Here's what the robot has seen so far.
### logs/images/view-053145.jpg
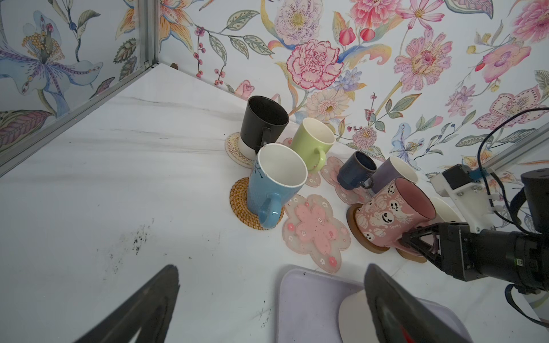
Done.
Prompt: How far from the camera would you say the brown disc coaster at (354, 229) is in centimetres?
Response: around 41.5 cm

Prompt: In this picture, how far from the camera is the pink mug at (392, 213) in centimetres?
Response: around 35.3 cm

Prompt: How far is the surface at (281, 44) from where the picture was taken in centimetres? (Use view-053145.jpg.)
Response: around 53.6 cm

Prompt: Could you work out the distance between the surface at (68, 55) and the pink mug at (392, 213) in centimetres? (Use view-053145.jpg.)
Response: around 64.2 cm

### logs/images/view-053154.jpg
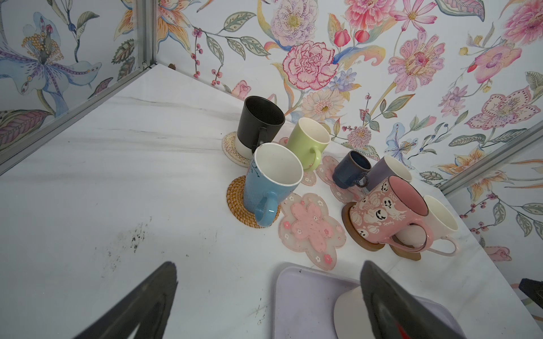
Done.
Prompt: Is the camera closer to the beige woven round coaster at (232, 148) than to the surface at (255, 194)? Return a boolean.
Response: false

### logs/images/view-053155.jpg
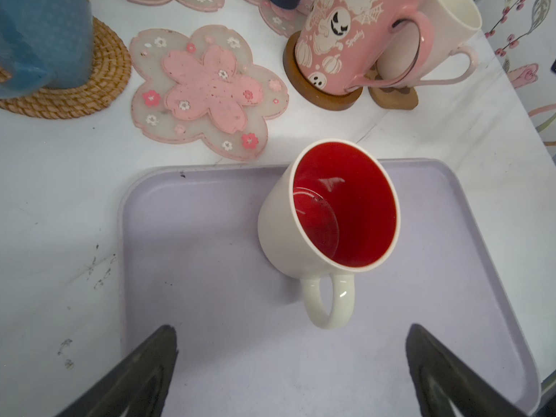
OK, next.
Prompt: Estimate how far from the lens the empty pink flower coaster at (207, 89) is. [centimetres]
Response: around 24.3 cm

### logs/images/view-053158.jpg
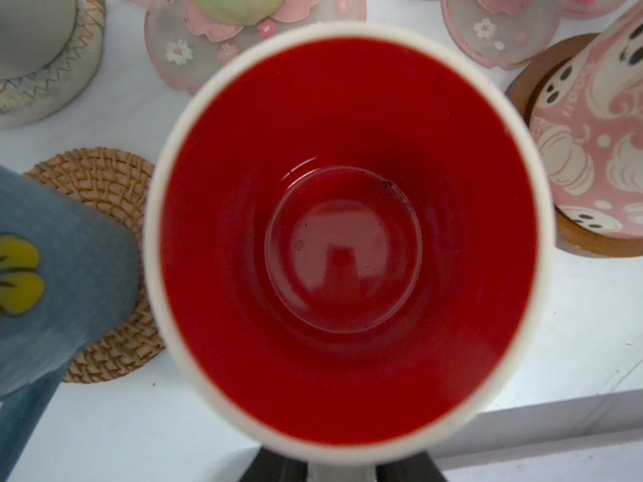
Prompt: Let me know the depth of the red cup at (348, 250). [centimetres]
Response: around 13.1 cm

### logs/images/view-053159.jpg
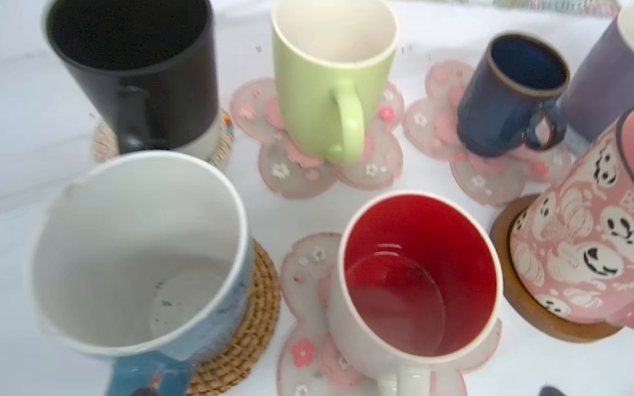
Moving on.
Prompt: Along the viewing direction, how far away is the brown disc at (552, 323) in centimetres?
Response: around 25.5 cm

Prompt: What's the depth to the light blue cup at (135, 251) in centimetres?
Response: around 21.5 cm

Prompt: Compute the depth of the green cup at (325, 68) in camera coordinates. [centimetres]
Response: around 22.5 cm

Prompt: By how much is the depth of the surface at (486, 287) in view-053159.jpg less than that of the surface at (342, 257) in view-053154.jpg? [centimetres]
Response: 16.5 cm

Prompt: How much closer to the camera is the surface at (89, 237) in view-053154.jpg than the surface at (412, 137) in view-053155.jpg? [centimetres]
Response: 10.0 cm

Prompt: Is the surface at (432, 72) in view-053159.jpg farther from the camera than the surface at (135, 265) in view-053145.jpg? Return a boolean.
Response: true

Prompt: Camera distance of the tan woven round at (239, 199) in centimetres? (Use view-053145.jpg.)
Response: around 34.6 cm

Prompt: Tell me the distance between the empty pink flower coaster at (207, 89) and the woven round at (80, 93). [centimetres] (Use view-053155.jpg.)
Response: around 10.0 cm

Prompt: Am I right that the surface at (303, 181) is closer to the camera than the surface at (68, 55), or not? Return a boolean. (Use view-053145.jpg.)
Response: true

